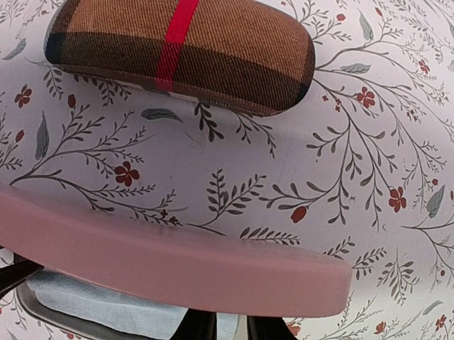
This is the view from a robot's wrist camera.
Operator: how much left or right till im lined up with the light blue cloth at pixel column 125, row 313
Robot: left: 6.2 cm
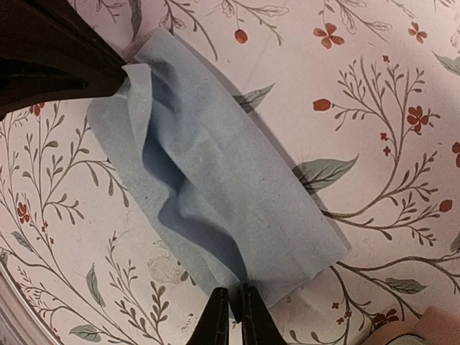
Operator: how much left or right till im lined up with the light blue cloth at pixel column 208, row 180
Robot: left: 1.0 cm
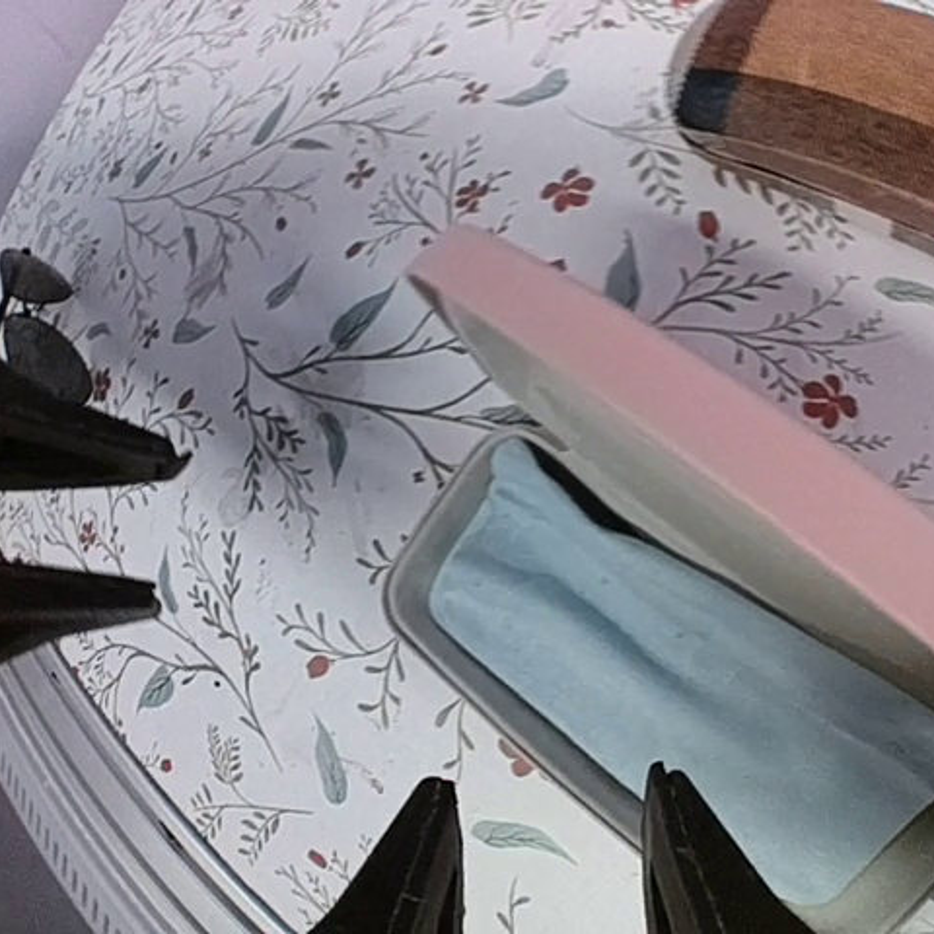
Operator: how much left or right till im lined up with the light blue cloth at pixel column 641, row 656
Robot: right: 2.3 cm
